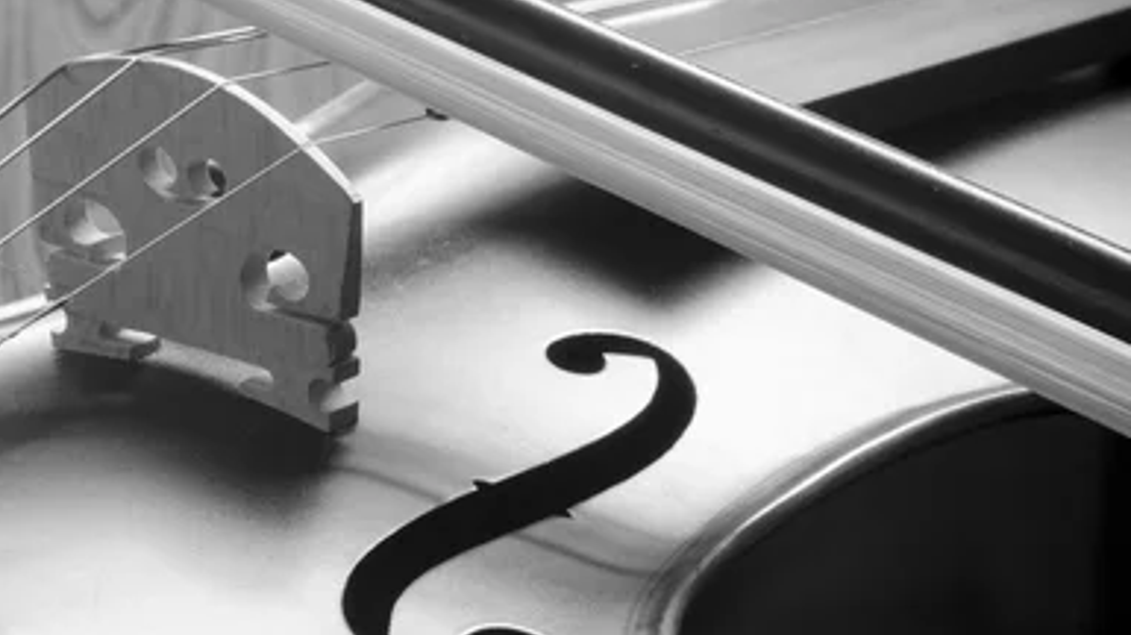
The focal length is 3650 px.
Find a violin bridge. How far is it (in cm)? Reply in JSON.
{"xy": [201, 230], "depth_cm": 39.4}
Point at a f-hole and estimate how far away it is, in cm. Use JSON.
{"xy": [515, 515], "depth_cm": 37.8}
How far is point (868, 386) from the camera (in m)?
0.409
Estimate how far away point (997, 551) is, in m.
0.411
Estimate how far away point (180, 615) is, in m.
0.358
